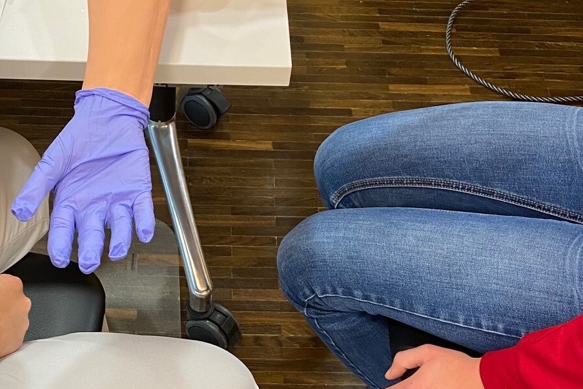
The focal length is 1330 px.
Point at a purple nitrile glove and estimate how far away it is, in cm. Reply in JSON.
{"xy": [95, 179], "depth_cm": 139.3}
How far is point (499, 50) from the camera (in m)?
2.474
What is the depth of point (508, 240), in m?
1.504
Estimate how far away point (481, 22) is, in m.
2.522
